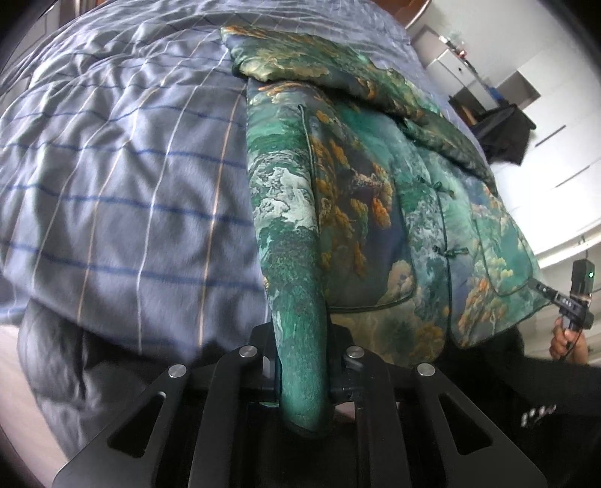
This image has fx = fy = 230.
Query: Which is closer to where the photo was taken from, the spot at pixel (473, 229) or the spot at pixel (455, 78)?
Result: The spot at pixel (473, 229)
Query: Which is closer to where the photo was taken from, the spot at pixel (350, 161) or the spot at pixel (281, 277)?
Result: The spot at pixel (281, 277)
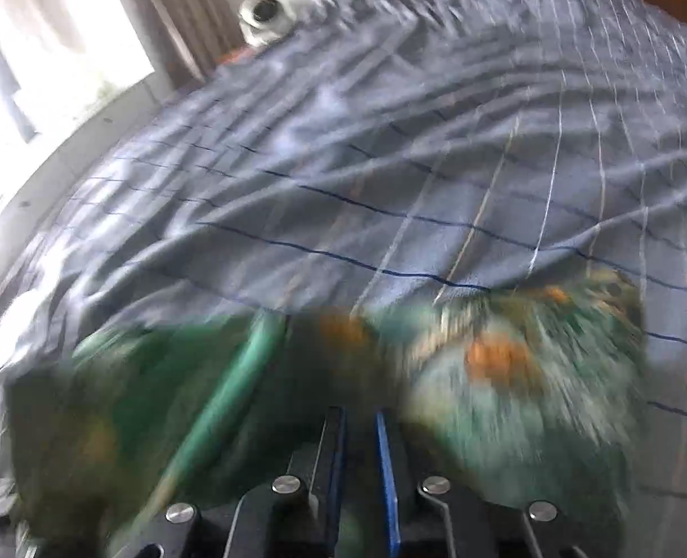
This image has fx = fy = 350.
Query: Which is closer to where the photo was taken from, the spot at pixel (551, 420) or the spot at pixel (469, 186)?
Result: The spot at pixel (551, 420)
Query: Which is closer to where the photo was taken from, the spot at pixel (506, 183) or the spot at pixel (607, 112)?
Result: The spot at pixel (506, 183)
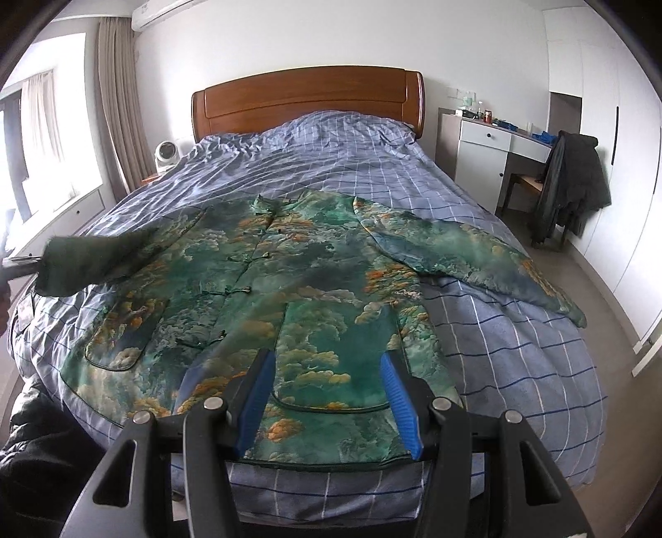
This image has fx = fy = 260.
Query: Which is closer to where the photo was taken from, the spot at pixel (290, 466) or the spot at pixel (523, 326)?
Result: The spot at pixel (290, 466)
Query: Which is closer to where the photo was taken from, the spot at pixel (468, 100) or the spot at pixel (361, 303)?
Result: The spot at pixel (361, 303)
